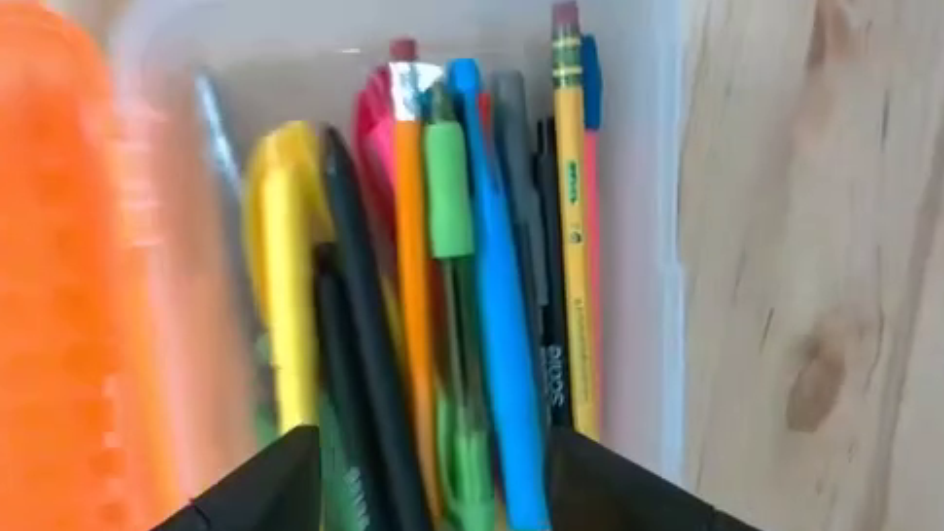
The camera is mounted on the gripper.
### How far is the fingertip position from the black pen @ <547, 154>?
0.100 meters

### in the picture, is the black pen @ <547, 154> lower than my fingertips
no

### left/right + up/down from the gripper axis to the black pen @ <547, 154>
right by 0.033 meters and up by 0.048 meters

